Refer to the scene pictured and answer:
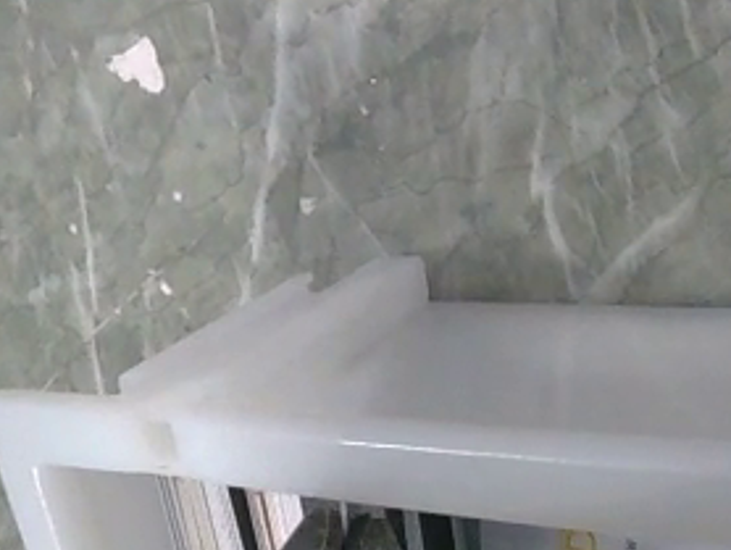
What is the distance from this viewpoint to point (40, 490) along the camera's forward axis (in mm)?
154

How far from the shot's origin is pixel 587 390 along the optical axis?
0.159 meters

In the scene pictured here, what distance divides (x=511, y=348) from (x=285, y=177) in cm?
6.3

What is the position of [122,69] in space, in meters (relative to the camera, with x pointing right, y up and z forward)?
(-0.051, 0.042, 0.225)

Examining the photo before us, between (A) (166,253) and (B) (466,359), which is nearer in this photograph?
(B) (466,359)

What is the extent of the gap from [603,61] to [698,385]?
0.057 metres

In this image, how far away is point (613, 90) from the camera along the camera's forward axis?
176 mm

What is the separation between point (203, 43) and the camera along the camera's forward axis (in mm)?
213

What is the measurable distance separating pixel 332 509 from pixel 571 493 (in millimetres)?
41

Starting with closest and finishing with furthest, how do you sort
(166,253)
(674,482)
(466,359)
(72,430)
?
1. (674,482)
2. (72,430)
3. (466,359)
4. (166,253)

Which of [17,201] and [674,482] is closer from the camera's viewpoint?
[674,482]

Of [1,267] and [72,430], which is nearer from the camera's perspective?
[72,430]

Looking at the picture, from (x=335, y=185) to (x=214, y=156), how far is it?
29 millimetres

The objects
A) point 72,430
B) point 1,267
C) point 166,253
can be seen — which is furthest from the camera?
point 1,267

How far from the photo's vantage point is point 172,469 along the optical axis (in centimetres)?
13.9

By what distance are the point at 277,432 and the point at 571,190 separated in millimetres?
80

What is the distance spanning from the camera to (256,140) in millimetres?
214

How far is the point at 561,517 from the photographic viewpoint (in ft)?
0.373

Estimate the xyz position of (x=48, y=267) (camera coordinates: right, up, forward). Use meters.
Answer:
(-0.077, 0.001, 0.255)

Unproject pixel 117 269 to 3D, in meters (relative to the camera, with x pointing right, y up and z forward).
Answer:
(-0.058, 0.001, 0.244)

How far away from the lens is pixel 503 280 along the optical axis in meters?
0.196

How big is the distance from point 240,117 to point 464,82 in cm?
5.0

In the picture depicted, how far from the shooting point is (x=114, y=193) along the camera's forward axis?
0.237 m
